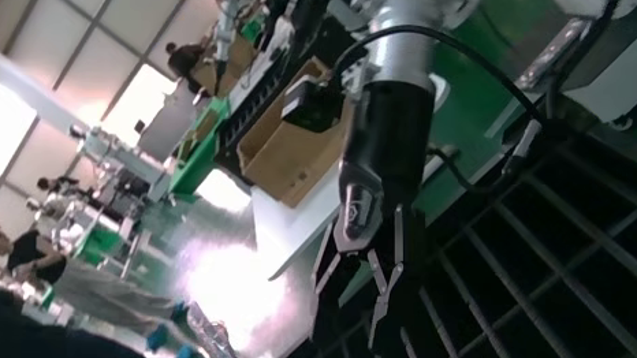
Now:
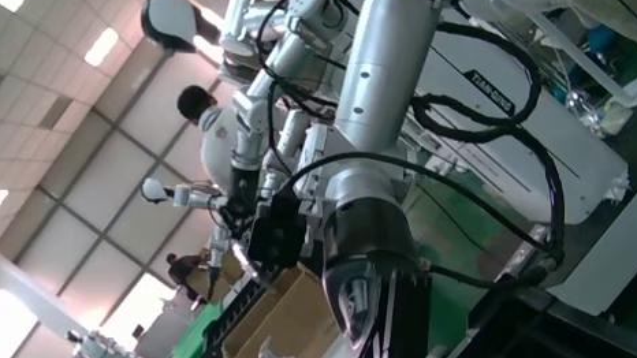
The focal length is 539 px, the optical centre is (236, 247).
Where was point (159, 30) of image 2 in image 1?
out of view
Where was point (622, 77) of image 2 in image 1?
out of view
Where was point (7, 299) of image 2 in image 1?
[2, 94]
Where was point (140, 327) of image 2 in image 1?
[141, 122]
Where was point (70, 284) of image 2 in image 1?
[65, 77]
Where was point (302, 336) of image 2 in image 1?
[319, 139]
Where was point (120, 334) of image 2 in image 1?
[122, 129]
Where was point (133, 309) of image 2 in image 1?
[132, 103]
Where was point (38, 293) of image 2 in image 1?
[34, 86]
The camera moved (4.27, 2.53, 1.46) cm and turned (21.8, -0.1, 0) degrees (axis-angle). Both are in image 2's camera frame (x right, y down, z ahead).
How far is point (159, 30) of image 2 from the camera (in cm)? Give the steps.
Same point in image 1: out of view, so can't triangulate
Estimated depth ≈ 150.1 cm
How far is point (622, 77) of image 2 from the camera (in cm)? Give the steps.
Same point in image 1: out of view, so can't triangulate
Estimated depth ≈ 228.1 cm
